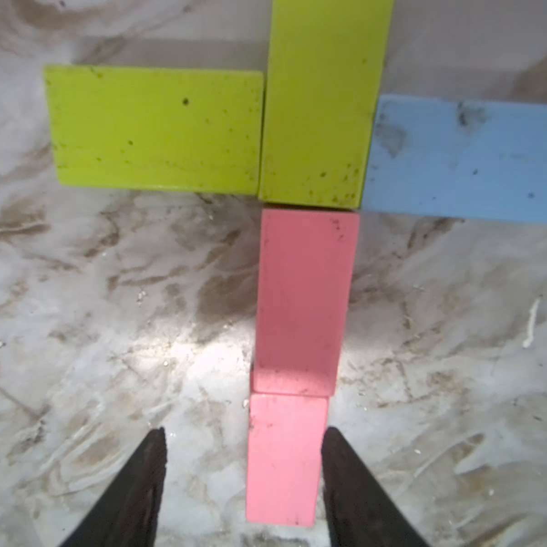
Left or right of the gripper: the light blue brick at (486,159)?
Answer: right
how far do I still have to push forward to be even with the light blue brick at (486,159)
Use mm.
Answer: 25
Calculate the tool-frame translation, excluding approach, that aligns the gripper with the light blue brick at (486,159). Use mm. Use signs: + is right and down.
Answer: 65, -76
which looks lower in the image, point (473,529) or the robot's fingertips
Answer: point (473,529)
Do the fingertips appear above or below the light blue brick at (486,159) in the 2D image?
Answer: below
